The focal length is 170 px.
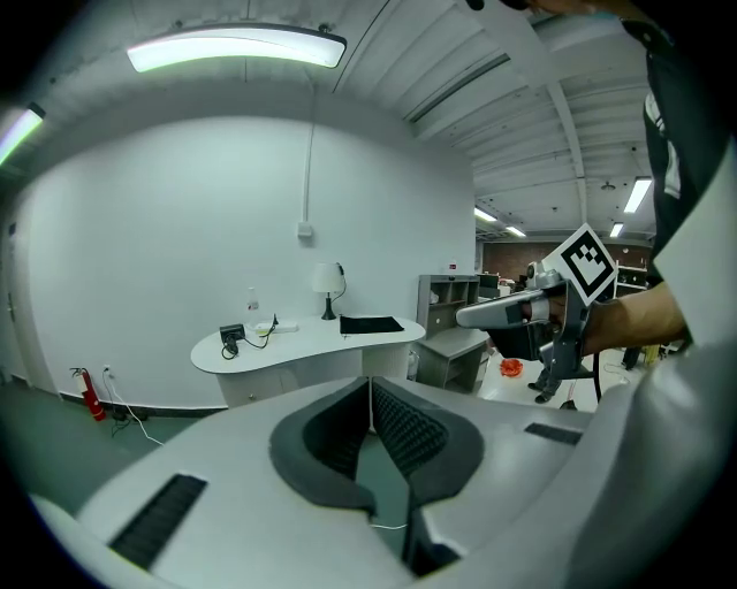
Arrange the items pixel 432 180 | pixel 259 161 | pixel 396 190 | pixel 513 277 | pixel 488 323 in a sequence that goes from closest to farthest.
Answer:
pixel 488 323 < pixel 259 161 < pixel 396 190 < pixel 432 180 < pixel 513 277

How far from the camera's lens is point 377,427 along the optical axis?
0.10m

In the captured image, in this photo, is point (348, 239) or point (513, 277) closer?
point (348, 239)

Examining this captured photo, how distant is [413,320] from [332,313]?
813 mm

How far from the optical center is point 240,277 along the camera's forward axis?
2.984 feet

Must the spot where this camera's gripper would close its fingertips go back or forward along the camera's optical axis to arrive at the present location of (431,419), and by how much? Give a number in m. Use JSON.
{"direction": "back", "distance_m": 0.048}

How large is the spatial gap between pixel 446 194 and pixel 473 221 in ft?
1.80

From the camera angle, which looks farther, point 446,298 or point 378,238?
point 446,298

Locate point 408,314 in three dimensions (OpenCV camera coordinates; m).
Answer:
(0.357, 0.179, 1.522)

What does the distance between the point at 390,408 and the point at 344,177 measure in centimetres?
135.1

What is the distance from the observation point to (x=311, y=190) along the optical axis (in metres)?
1.01

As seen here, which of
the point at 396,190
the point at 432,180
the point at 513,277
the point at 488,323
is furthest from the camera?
the point at 513,277

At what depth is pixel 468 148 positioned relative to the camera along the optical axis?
1499 mm

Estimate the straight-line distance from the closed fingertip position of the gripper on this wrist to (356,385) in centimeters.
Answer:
2.0

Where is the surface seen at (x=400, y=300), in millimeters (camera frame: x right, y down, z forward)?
(271, 53, 1457)

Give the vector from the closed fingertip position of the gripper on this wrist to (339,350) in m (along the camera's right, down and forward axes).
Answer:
(-0.129, 0.178, 0.586)

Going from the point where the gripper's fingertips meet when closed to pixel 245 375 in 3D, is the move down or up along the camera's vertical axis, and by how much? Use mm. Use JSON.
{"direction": "down", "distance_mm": 254}

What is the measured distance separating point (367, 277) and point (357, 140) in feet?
3.53

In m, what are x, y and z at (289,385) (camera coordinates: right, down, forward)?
(-0.373, 0.435, 0.727)

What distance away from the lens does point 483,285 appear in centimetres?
299.3

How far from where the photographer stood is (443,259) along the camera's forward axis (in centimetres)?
162.3

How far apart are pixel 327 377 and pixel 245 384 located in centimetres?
75.3

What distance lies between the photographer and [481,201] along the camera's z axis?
110.71 inches

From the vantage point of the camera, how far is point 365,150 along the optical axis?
110.5 centimetres

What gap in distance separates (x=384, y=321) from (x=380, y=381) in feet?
3.17

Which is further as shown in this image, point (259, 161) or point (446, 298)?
point (446, 298)

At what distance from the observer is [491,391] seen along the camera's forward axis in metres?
1.61
